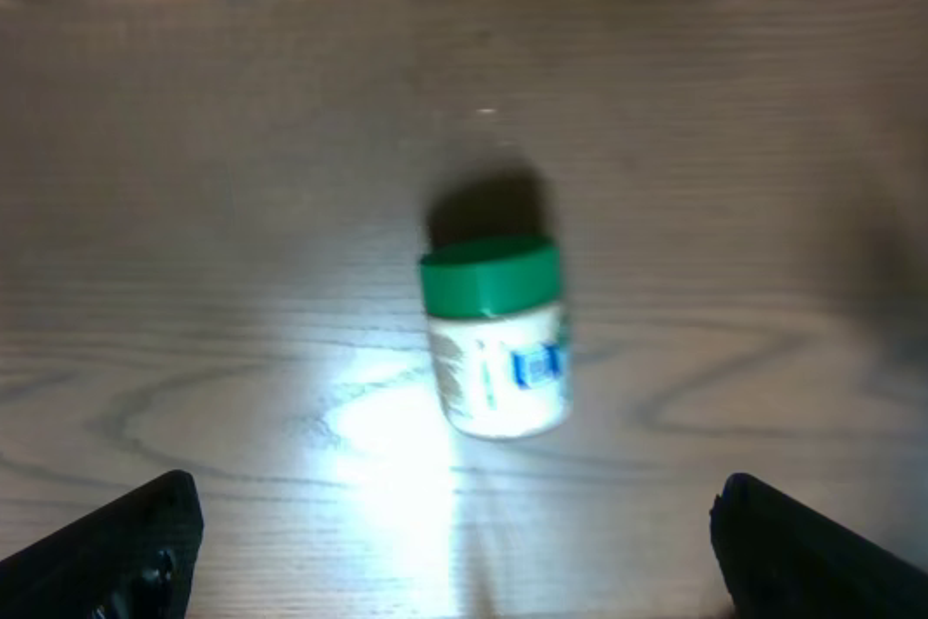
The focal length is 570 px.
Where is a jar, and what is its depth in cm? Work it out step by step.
Pixel: (496, 350)
Opposite edges: (429, 346), (564, 331)
Apparent span = √((564 - 429)² + (346 - 331)²) = 136 px
True span ≈ 6.0 cm
Depth = focal length × true span / apparent span = 570 × 6.0 / 136 = 25.1 cm
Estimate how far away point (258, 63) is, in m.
0.268
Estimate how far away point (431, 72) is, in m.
0.273
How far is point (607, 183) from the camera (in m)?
0.292
